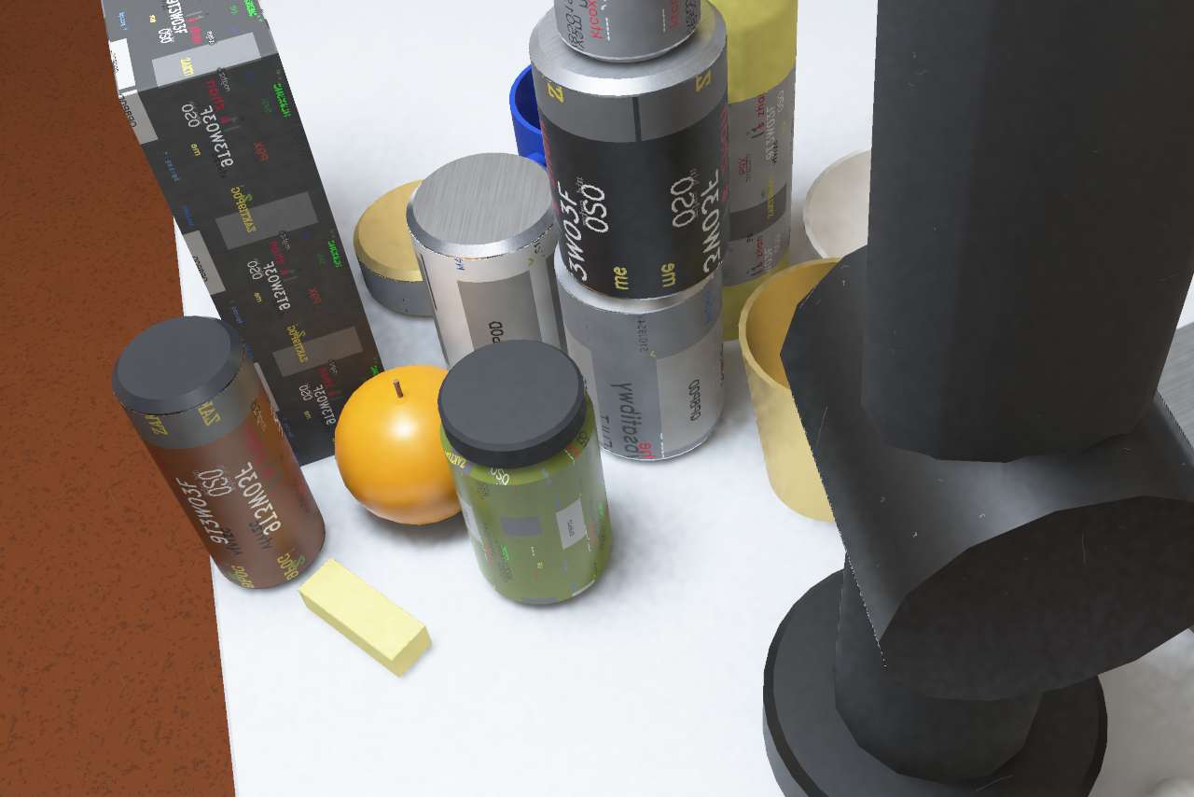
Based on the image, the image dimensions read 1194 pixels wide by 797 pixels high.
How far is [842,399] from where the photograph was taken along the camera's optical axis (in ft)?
1.145

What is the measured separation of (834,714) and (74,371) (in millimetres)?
1481

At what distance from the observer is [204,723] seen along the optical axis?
1325 mm

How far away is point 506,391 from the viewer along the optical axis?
0.484 m

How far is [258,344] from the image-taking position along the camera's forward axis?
0.553 m

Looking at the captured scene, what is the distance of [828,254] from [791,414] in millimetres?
180

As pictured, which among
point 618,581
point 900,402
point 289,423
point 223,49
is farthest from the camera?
point 289,423

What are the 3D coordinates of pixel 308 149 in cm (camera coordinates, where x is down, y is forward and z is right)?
(-9.9, 49.1, -11.5)

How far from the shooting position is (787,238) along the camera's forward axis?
62.4cm

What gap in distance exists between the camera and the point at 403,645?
0.527 meters

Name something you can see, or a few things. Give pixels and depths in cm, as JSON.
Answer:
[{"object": "block", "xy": [366, 617], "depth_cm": 53.8}, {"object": "can", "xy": [220, 448], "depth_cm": 49.4}]

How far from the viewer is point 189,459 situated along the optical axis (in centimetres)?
49.4

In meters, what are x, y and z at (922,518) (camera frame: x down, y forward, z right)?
(0.030, 0.312, 0.082)

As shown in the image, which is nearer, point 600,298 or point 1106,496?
point 1106,496

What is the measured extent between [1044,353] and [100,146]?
203.2cm

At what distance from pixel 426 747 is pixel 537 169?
0.873 ft

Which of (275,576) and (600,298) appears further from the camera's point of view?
(275,576)

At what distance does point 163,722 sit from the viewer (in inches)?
52.38
